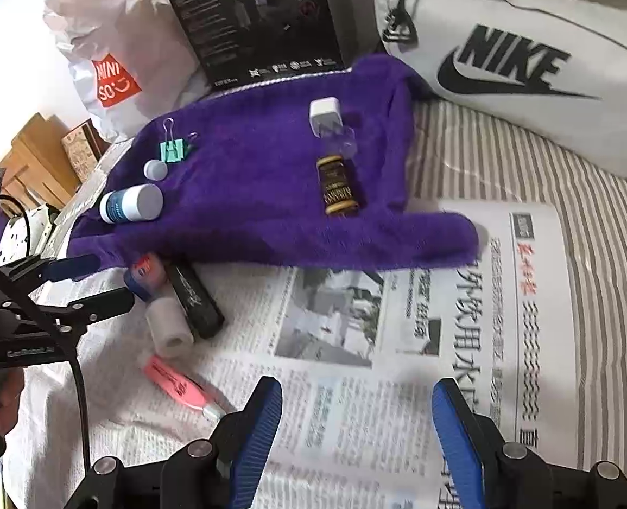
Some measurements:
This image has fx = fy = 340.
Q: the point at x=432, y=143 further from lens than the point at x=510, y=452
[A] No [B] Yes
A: B
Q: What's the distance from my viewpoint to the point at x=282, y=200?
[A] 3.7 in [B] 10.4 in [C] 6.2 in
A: B
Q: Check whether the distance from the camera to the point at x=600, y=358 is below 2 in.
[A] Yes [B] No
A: B
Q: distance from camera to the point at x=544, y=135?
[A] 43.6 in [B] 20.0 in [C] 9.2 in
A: C
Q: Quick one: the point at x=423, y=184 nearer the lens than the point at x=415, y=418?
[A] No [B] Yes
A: A
